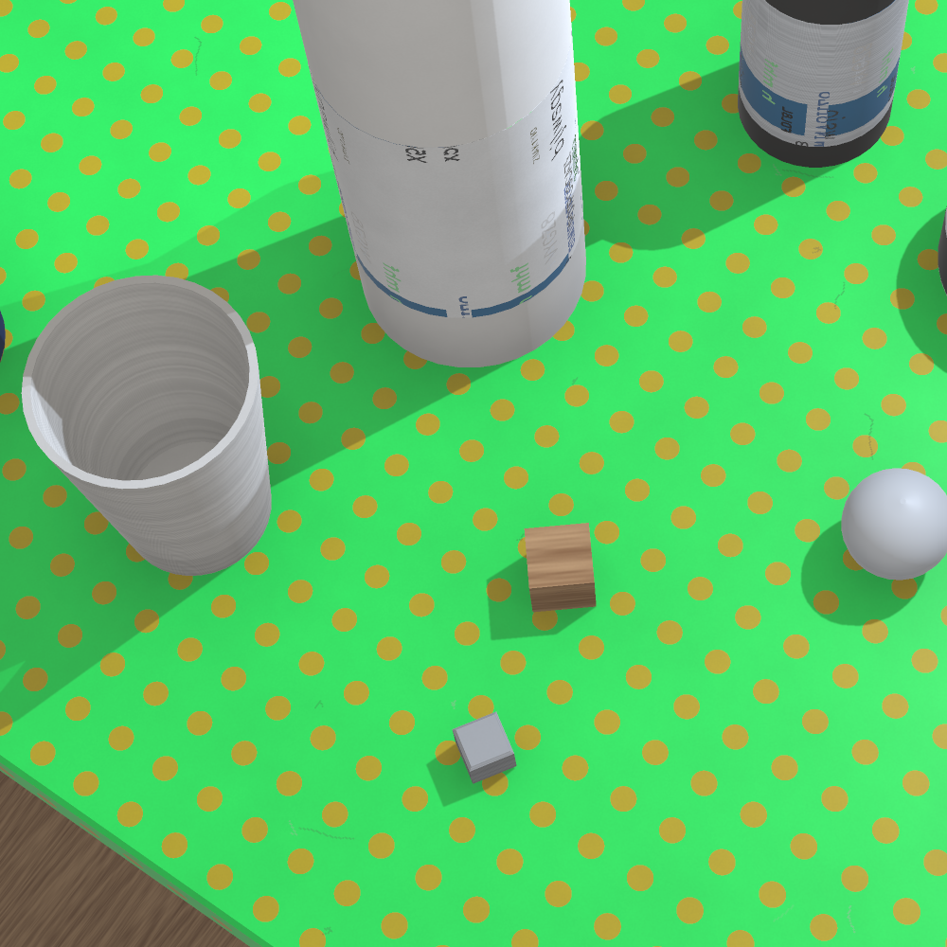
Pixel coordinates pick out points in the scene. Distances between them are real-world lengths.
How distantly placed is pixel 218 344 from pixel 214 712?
13.4cm

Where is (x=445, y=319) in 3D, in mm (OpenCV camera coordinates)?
(-10, -57, 853)

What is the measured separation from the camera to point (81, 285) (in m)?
0.92

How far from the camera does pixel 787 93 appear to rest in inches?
34.31

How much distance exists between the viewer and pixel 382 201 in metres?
0.79

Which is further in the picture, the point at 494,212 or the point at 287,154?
the point at 287,154

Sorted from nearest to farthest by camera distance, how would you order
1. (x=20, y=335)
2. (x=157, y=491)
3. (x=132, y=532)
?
(x=157, y=491)
(x=132, y=532)
(x=20, y=335)

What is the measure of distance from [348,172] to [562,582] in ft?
0.53

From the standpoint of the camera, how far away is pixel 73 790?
0.83 m

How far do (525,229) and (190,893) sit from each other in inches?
10.23

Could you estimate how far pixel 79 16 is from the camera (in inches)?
38.19

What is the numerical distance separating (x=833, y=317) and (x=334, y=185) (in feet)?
0.67

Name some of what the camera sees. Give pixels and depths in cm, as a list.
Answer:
- cube (560, 567): 82.5 cm
- ball (896, 524): 80.6 cm

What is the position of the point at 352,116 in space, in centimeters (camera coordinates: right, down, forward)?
(-3.9, -11.5, 74.6)

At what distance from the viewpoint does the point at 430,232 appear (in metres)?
0.80

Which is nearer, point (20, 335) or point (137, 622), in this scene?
point (137, 622)

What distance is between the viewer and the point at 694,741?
0.82 metres

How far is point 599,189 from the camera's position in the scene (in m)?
0.92
